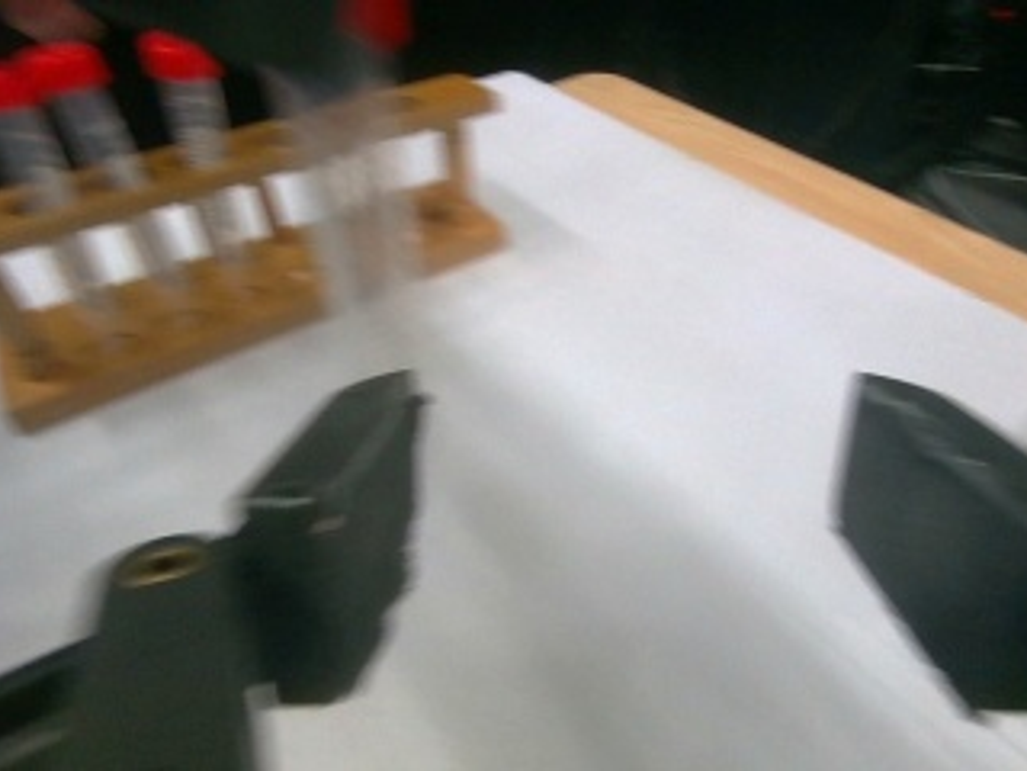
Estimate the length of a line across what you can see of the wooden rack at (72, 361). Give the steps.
True size ≈ 9.1 cm
Edge pixels: (89, 170), (144, 385)
Size in pixels = sqrt((144 - 89)^2 + (385 - 170)^2) = 222 px
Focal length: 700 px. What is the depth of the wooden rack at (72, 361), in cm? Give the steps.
Distance = focal length * true size / size in pixels = 700 * 9.1 / 222 = 28.7 cm
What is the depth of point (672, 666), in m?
0.219
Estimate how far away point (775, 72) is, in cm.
140.4
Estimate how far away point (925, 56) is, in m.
1.534
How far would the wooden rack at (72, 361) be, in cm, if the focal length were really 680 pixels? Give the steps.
Distance = focal length * true size / size in pixels = 680 * 9.1 / 222 = 27.9 cm
